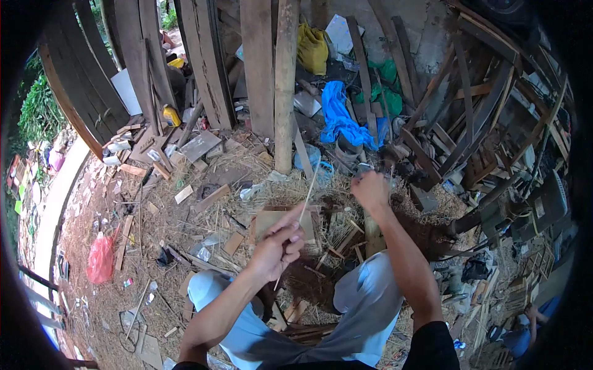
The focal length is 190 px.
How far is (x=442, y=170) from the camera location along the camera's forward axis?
757 millimetres

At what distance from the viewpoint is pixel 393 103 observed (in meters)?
0.948

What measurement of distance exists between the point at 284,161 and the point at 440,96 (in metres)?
1.182

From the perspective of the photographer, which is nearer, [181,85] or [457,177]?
[457,177]

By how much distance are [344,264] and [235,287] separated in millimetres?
600

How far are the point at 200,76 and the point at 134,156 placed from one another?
2.852 feet

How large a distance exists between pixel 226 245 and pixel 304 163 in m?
0.577

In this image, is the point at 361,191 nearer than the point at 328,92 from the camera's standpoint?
Yes

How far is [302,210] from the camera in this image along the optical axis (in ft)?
1.104

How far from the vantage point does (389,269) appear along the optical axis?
0.333m

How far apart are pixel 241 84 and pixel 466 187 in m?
1.936

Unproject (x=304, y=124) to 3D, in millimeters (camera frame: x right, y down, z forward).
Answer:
(61, -330, 1143)

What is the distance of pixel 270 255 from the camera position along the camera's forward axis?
28.2 centimetres

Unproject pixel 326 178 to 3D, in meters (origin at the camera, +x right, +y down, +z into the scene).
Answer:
(0.163, 0.000, 0.957)

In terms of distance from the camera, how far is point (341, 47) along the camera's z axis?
0.891 m

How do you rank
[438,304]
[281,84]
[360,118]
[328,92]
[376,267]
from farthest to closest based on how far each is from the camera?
[360,118] > [328,92] > [281,84] > [376,267] > [438,304]

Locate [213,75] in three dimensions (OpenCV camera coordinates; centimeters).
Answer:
(-47.4, -60.2, 92.0)

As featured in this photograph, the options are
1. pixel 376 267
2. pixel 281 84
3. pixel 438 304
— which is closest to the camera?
pixel 438 304

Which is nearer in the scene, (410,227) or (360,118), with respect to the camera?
(410,227)

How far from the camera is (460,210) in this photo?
84.1cm

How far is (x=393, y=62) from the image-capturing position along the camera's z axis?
0.951 m

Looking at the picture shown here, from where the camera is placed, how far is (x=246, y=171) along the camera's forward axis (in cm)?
107.2

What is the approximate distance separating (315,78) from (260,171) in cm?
60.6
